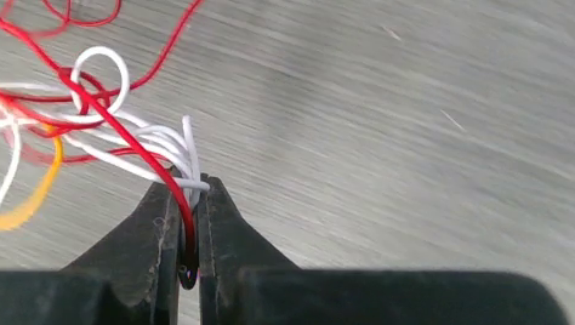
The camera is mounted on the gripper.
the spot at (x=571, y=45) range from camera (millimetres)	240
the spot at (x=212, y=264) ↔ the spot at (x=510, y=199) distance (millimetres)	208
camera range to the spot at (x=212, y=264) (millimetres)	83
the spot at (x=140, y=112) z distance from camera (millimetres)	257
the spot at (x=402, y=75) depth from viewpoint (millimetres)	246
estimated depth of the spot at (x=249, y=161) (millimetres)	261
